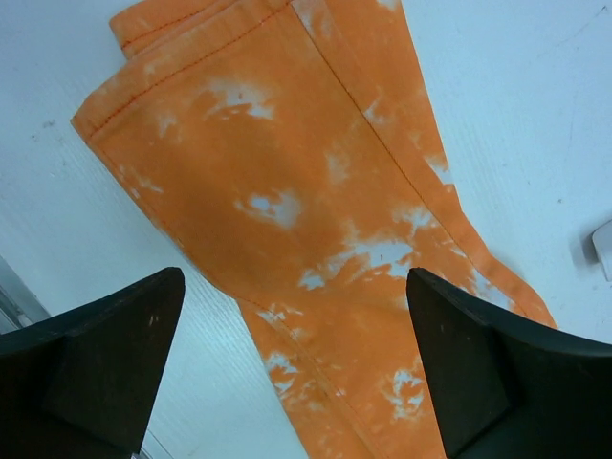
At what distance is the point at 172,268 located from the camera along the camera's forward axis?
144 mm

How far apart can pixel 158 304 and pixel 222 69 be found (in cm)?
13.3

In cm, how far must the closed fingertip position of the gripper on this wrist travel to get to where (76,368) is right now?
8.2

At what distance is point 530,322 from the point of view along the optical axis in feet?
0.284

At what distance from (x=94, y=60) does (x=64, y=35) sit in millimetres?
16

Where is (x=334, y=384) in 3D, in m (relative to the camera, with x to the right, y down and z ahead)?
(0.017, 0.102, 0.254)

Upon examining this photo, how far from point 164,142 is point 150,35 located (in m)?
0.053

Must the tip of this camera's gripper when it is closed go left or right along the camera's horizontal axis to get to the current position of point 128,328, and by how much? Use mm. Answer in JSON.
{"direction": "left", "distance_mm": 46}

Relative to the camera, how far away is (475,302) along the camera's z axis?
0.334 ft

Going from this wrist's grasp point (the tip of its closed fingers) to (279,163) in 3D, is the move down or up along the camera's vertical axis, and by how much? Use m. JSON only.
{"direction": "up", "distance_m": 0.057}

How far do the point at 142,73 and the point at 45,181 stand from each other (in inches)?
3.01

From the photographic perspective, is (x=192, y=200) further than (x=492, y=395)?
Yes

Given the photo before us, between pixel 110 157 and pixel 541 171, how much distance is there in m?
0.272

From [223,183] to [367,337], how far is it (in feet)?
0.446

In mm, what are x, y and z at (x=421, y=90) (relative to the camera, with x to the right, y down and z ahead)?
(68, -87, 223)

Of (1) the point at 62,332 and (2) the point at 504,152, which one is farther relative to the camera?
(2) the point at 504,152

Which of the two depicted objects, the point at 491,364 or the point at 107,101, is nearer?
the point at 491,364

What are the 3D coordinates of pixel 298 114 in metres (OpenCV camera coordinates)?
(-0.006, -0.068, 0.211)

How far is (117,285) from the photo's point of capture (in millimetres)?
214

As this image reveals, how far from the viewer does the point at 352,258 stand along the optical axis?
0.238 meters

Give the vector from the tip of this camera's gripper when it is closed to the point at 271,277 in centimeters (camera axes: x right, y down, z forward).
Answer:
(-1.7, 1.0, 7.9)

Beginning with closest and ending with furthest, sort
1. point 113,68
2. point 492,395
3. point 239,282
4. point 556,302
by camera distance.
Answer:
point 492,395, point 113,68, point 239,282, point 556,302

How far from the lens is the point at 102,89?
0.189 meters

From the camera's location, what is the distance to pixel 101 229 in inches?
8.07

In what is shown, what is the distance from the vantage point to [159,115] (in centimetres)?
19.7

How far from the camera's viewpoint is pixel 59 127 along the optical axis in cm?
18.9

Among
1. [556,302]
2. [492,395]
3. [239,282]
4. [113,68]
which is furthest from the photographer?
[556,302]
